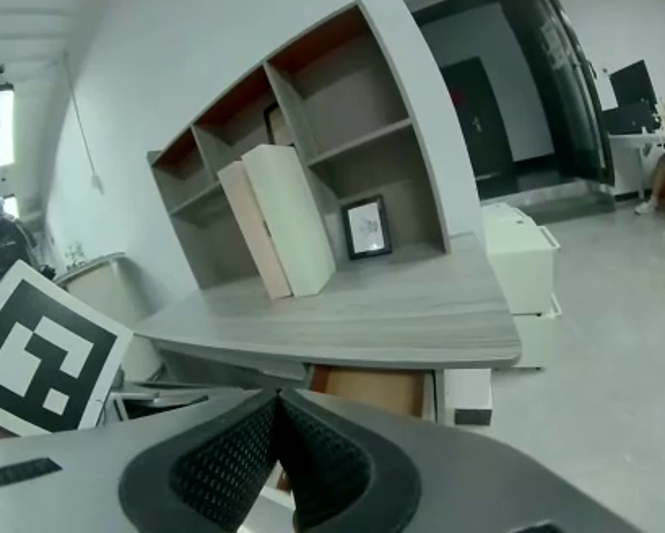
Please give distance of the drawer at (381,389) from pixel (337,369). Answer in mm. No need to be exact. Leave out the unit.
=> 93
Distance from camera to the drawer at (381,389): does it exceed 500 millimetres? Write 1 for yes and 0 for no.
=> 0
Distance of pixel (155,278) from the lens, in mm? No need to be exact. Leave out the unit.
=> 1193
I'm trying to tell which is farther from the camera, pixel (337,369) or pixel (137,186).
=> pixel (137,186)
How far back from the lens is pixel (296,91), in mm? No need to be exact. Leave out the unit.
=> 571
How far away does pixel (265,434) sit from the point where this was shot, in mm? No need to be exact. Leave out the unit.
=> 89
